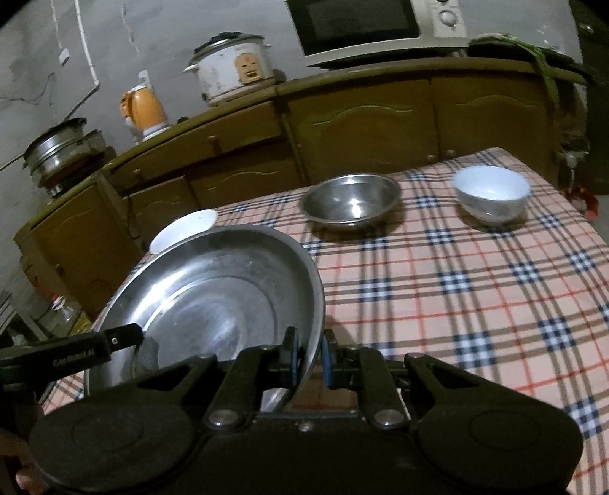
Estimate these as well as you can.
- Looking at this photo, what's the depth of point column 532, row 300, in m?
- 0.235 m
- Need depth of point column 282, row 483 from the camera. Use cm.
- 3.8 cm
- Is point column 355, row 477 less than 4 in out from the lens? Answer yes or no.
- yes
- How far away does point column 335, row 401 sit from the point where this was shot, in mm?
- 227 mm
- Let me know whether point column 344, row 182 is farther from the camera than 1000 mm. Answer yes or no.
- no
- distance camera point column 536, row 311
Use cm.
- 22.3 cm
